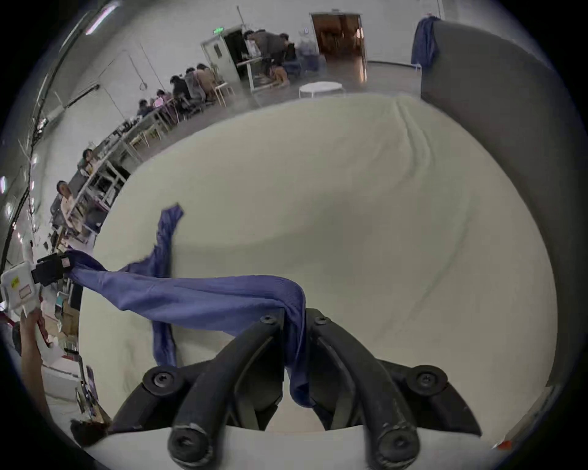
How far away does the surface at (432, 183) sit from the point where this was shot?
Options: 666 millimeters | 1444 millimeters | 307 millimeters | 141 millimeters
307 millimeters
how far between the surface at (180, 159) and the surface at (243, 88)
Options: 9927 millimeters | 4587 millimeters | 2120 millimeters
4587 millimeters
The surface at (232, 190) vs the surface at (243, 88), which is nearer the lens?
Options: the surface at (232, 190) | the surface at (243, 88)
the surface at (232, 190)
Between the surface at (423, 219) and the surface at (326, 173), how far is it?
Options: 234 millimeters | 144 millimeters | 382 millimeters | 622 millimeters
234 millimeters
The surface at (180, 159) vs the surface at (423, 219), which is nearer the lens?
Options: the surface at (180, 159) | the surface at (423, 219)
the surface at (423, 219)
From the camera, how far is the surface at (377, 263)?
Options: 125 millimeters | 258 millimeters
258 millimeters
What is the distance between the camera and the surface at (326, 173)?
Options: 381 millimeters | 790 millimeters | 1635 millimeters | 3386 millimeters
381 millimeters
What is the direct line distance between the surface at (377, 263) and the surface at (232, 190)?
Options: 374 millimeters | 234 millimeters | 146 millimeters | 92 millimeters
374 millimeters
